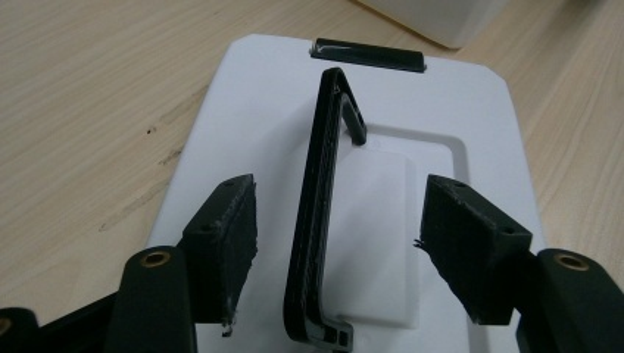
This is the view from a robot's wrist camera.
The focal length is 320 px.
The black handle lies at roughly 8.9 centimetres from the camera.
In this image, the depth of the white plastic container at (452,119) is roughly 17.6 centimetres.
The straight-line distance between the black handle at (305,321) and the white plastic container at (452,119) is 13.8 centimetres.
